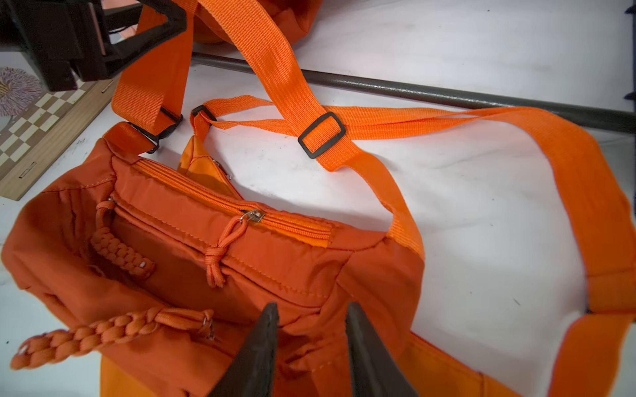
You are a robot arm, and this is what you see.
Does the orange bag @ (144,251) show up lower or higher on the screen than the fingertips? higher
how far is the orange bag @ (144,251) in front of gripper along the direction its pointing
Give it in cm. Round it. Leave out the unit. 8
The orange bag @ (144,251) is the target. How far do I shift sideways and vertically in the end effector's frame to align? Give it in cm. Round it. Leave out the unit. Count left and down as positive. 14, 4
